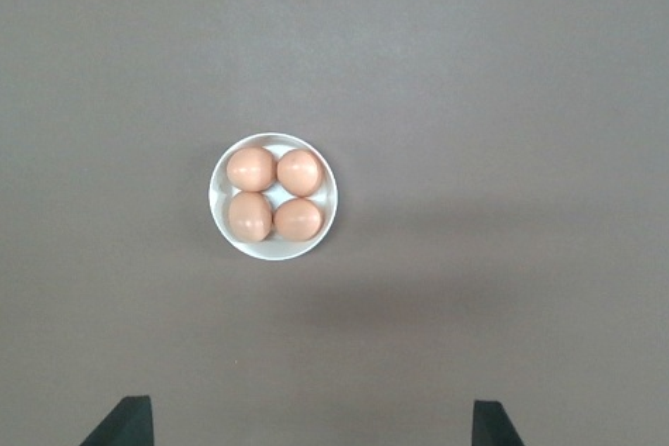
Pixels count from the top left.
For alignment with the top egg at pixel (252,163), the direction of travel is left.
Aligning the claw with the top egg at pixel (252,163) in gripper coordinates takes 78 mm to the left and 67 mm up.
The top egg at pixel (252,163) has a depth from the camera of 495 mm.
